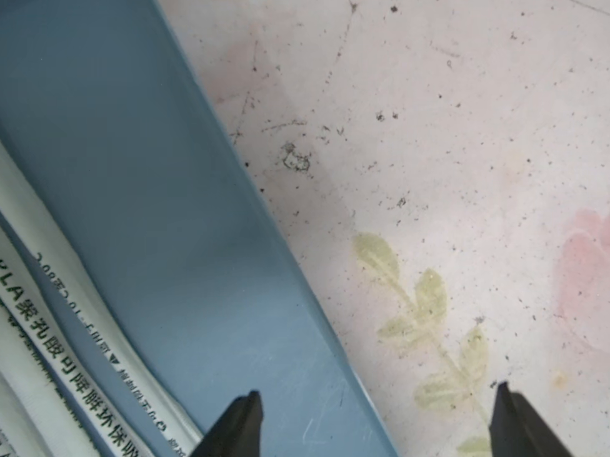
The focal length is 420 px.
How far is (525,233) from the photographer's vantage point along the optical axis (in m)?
0.172

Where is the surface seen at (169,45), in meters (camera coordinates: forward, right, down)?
(0.163, -0.049, -0.065)

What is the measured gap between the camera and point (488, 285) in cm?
17.5

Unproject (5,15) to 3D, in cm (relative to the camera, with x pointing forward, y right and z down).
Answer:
(16.2, -10.3, -7.1)

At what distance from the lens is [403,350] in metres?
0.179

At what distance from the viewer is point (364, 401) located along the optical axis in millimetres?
180

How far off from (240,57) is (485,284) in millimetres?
135

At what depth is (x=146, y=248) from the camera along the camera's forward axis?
172 millimetres

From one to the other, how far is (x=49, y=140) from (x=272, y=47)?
3.36 inches

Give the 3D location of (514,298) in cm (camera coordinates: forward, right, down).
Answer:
(17.6, 9.3, 2.9)

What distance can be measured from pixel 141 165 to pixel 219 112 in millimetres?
33

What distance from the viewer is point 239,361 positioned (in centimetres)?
17.7

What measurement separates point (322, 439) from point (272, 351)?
4.1 cm

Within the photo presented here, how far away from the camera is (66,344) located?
6.88 inches

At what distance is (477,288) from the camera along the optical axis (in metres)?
0.175

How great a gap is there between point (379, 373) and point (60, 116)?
0.152 meters

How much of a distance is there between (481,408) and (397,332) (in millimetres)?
51

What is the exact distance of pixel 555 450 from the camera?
7.3cm
